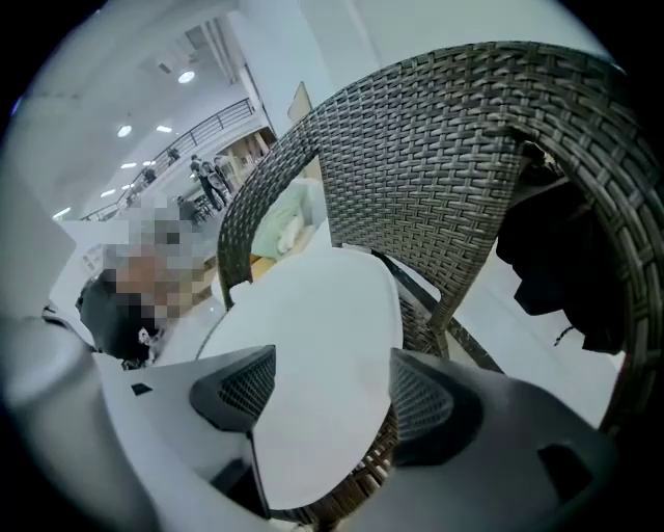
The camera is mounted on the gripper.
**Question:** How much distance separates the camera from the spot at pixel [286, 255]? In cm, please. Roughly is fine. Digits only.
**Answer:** 65

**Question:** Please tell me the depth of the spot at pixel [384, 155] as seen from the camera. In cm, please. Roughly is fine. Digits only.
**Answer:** 16

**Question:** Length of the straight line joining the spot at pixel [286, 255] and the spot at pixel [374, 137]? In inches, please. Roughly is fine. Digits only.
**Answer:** 22

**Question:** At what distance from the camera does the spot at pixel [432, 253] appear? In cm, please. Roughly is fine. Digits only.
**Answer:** 16

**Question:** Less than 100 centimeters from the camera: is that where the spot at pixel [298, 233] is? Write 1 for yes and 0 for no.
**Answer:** 1

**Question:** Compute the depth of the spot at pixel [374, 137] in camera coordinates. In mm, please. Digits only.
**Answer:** 163

